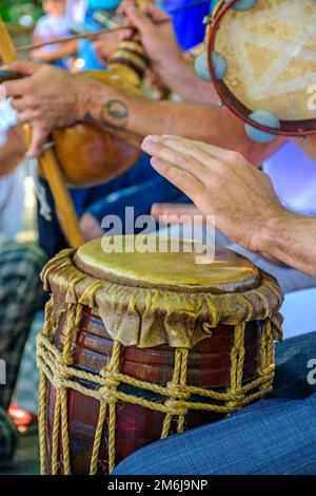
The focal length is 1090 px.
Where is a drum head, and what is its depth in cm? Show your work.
Location: (168, 268)
Endpoints: (75, 260), (258, 277)
Span in pixels = √((258 − 75)² + (277 − 260)²) = 184 px
Real span ≈ 21.1 cm
Distance = focal length × real span ÷ span in pixels = 1090 × 21.1 ÷ 184 = 125.0 cm
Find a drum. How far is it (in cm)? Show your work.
Location: (146, 348)
Endpoints: (39, 412), (273, 279)
Span in pixels = √((273 − 39)² + (412 − 279)²) = 269 px
Real span ≈ 30.1 cm
Distance = focal length × real span ÷ span in pixels = 1090 × 30.1 ÷ 269 = 122.0 cm
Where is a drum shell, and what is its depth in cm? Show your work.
Location: (143, 369)
Endpoints: (46, 424), (257, 340)
Span in pixels = √((257 − 46)² + (424 − 340)²) = 227 px
Real span ≈ 25.4 cm
Distance = focal length × real span ÷ span in pixels = 1090 × 25.4 ÷ 227 = 122.0 cm
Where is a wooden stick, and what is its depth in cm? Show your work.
Location: (79, 37)
Endpoints: (16, 49), (170, 20)
Span in pixels = √((170 − 16)² + (49 − 20)²) = 157 px
Real span ≈ 27.4 cm
Distance = focal length × real span ÷ span in pixels = 1090 × 27.4 ÷ 157 = 190.2 cm
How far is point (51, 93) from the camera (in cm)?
173.8
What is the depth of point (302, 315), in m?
1.57
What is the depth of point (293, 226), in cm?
125.0
